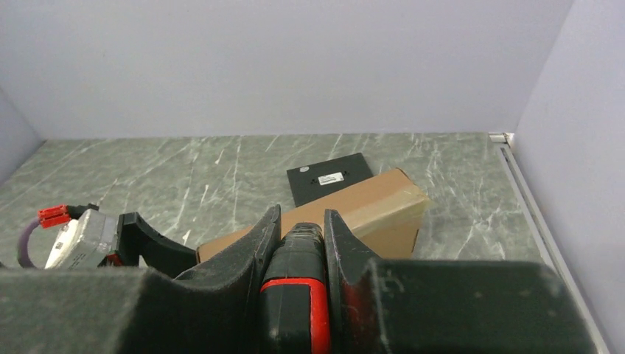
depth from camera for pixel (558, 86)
553 mm.

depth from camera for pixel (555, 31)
549 mm.

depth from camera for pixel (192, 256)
370 mm.

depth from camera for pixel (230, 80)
679 mm.

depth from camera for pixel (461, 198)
588 mm.

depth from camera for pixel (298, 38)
602 mm.

